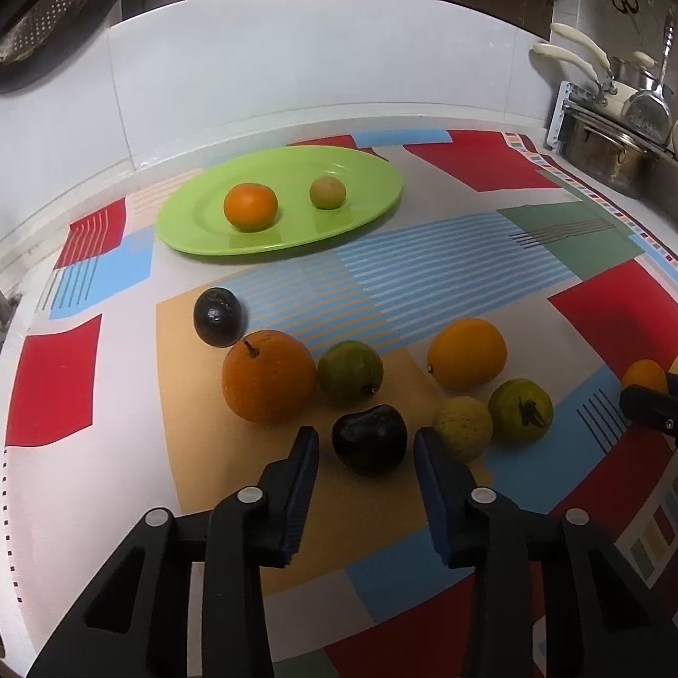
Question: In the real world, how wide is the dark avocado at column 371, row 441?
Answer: Probably around 2.7cm.

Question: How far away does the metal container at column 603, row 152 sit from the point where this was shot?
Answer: Looks like 36.1cm.

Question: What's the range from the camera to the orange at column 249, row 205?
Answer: Looks like 19.6cm.

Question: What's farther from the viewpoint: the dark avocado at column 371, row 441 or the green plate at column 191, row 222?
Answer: The farther one is the green plate.

